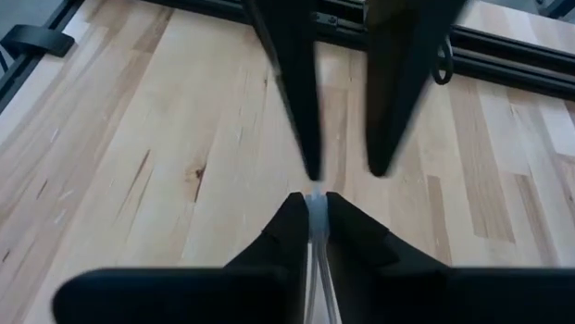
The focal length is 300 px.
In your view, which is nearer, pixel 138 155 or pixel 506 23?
pixel 138 155

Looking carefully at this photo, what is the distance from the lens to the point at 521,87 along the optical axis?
40.3 centimetres

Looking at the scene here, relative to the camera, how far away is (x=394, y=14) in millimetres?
89

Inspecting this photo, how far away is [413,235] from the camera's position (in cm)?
27.9

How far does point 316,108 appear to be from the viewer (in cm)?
8.9

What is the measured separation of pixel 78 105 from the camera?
0.281 metres

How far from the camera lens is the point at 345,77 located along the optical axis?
358mm

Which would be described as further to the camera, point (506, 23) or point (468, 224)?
point (506, 23)

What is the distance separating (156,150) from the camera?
27.4 cm

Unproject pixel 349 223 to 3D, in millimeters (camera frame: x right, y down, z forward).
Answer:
(16, 16, 80)

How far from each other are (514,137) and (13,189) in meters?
0.507

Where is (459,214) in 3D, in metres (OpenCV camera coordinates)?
(0.170, 0.052, 0.299)

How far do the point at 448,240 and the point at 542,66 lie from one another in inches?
12.26

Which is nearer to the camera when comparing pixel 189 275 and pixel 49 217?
pixel 189 275

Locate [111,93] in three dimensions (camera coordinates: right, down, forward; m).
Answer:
(-0.172, -0.067, 0.293)

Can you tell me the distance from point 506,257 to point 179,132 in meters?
0.332

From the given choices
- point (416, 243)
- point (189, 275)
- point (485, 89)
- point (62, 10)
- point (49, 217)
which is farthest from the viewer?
point (485, 89)

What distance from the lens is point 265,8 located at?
7.7 centimetres

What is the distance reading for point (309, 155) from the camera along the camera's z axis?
0.310ft

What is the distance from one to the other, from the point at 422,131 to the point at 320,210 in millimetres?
285

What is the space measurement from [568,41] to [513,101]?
0.651 ft

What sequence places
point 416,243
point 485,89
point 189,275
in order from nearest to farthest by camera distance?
point 189,275
point 416,243
point 485,89

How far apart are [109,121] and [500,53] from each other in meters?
0.486
